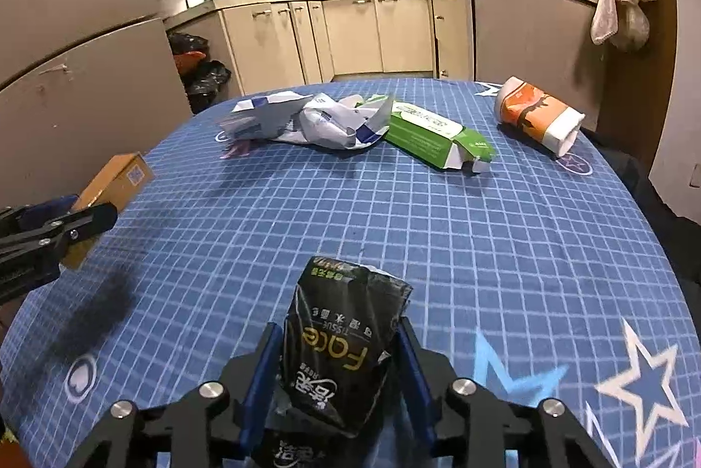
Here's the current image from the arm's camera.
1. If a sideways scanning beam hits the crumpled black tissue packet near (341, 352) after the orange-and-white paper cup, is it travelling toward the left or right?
Left.
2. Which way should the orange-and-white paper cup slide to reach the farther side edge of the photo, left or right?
Left.
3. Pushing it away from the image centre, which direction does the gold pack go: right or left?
Left.
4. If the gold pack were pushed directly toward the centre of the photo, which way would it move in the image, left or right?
Right.
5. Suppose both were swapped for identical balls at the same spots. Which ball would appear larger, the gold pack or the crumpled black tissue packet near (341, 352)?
The crumpled black tissue packet.
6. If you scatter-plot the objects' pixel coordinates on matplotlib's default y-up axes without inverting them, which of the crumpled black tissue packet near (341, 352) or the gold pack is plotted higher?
The crumpled black tissue packet.
